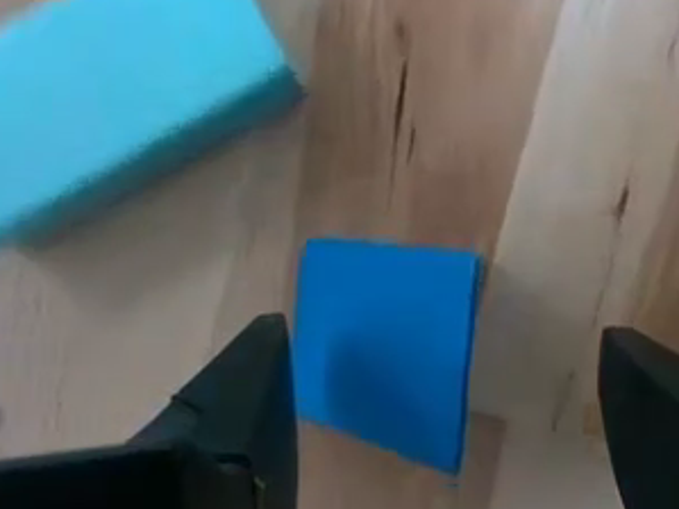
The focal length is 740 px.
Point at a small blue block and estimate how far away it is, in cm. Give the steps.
Position in the image: (384, 294)
Opposite edges: (373, 441), (391, 247)
Apparent size = √((391 − 373)² + (441 − 247)²) = 195 px
True size ≈ 2.9 cm
Depth = focal length × true size ÷ apparent size = 740 × 2.9 ÷ 195 = 11.0 cm
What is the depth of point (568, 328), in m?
0.129
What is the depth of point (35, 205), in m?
0.117
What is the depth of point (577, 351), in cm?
12.9
